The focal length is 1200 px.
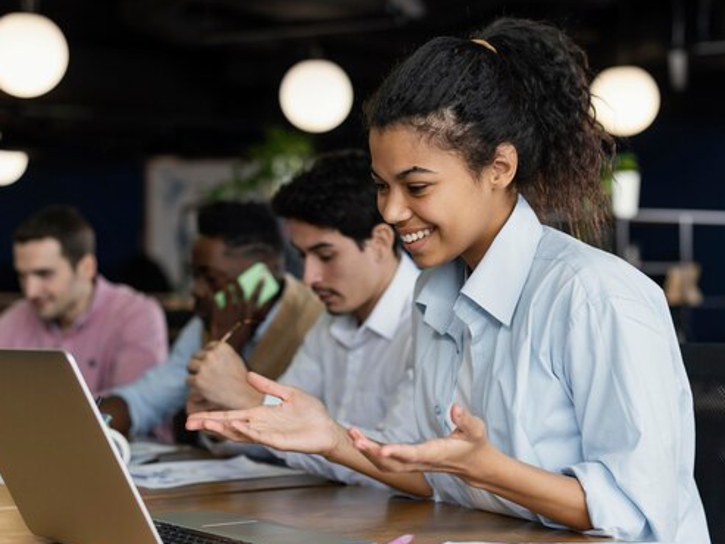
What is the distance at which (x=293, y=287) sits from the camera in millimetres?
3430

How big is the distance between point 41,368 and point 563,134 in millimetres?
933

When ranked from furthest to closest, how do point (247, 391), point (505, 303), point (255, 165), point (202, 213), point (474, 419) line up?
point (255, 165) → point (202, 213) → point (247, 391) → point (505, 303) → point (474, 419)

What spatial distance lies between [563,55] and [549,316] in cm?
45

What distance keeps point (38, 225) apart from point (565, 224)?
8.50 feet

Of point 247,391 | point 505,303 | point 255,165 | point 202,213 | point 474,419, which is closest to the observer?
point 474,419

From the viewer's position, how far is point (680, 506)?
1.72 meters

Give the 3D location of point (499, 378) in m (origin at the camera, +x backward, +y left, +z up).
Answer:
(-1.76, -0.20, -0.16)

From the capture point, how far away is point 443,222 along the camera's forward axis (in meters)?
1.80

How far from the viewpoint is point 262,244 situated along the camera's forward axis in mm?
3559

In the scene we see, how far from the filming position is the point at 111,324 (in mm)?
4091

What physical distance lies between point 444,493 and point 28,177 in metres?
13.1

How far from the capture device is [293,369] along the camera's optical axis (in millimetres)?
3054

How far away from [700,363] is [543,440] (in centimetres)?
42

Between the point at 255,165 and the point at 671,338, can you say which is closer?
the point at 671,338

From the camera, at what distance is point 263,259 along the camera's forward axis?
356 cm

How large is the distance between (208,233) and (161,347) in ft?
2.16

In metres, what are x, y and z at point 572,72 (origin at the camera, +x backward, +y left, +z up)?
(-1.91, -0.33, 0.32)

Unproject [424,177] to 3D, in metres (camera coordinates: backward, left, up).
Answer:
(-1.79, -0.09, 0.14)

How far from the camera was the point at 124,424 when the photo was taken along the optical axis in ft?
10.9

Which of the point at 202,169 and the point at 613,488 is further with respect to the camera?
the point at 202,169

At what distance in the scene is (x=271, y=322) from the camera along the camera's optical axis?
11.1 feet

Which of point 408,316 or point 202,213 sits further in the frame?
point 202,213
